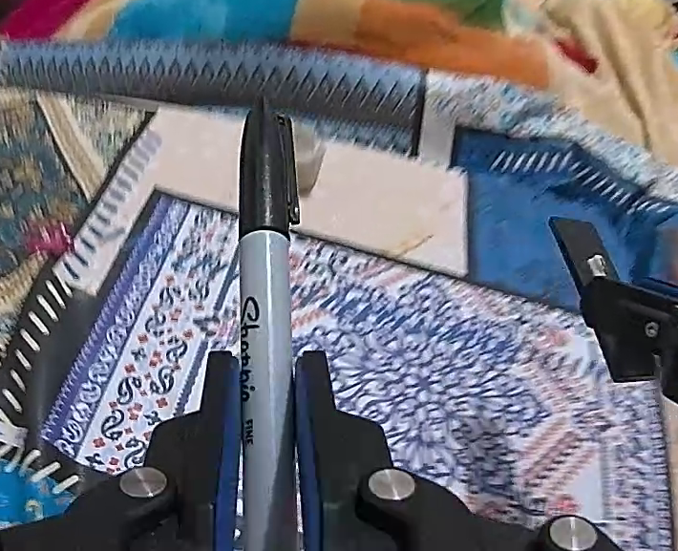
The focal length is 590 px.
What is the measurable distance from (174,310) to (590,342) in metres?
0.237

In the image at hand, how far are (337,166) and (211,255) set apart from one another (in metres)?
0.113

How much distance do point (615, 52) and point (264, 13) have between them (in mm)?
407

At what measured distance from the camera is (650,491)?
0.269 metres

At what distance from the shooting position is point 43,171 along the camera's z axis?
311mm

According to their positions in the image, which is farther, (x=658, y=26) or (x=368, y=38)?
(x=658, y=26)

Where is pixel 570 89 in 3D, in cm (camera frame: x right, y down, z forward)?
(21.3, -16.2, 48.2)

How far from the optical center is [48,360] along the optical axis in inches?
9.25

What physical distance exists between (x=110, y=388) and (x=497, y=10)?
48.3 cm

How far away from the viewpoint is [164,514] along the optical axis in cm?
7.5

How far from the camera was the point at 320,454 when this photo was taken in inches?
3.36

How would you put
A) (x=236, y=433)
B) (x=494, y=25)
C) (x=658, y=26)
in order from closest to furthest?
(x=236, y=433), (x=494, y=25), (x=658, y=26)

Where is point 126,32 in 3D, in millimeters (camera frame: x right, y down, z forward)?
(-181, -208, 451)

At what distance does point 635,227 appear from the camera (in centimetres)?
44.7

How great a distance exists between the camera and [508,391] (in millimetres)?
292

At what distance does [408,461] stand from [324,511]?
0.623ft

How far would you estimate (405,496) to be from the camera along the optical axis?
7.3 centimetres

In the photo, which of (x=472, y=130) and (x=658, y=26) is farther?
(x=658, y=26)

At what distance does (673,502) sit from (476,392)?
13.5cm

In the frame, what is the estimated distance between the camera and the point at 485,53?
18.59 inches

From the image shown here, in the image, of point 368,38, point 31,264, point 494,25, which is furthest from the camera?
point 494,25

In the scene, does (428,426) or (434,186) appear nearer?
(428,426)

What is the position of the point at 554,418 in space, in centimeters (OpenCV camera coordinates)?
(11.3, 7.6, 28.7)
